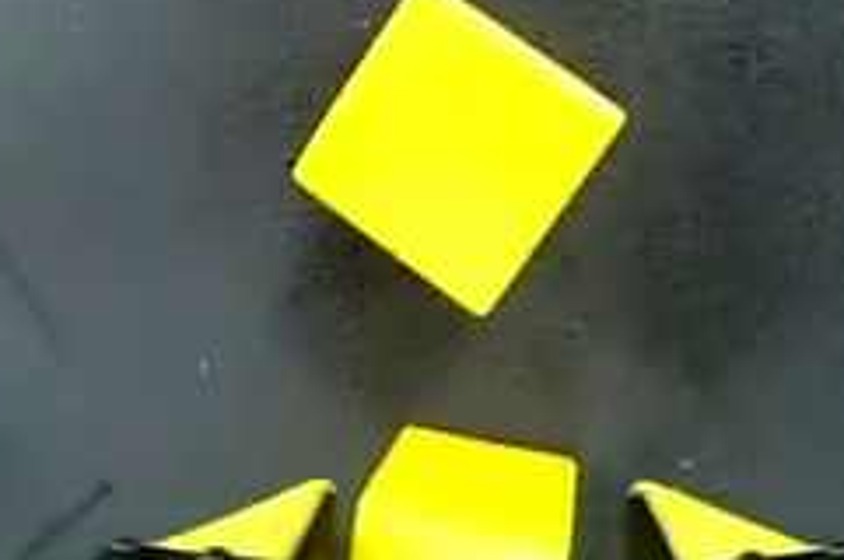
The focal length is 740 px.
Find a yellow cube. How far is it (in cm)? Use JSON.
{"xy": [460, 138], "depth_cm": 8.5}
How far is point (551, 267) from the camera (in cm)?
11.6
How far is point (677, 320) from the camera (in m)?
0.114
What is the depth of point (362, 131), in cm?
8.7
